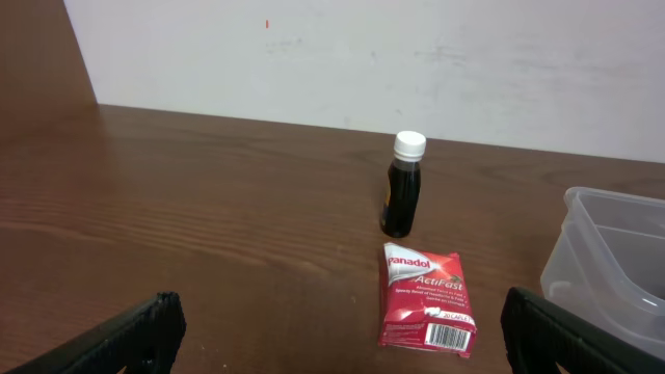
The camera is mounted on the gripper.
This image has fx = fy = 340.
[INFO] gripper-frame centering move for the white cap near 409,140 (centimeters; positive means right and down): 7, 3
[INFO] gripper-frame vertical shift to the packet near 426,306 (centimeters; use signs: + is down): 12
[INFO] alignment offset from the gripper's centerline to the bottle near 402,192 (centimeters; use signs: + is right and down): 7, 8
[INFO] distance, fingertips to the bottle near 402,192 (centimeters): 25
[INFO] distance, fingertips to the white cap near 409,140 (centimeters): 25
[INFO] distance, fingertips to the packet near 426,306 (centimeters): 18
